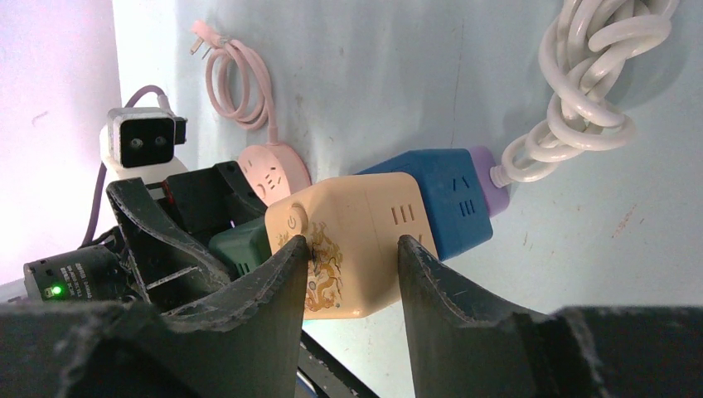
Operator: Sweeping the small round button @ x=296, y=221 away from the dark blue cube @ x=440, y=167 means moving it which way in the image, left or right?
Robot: left
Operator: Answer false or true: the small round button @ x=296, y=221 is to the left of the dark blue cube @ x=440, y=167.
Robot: true
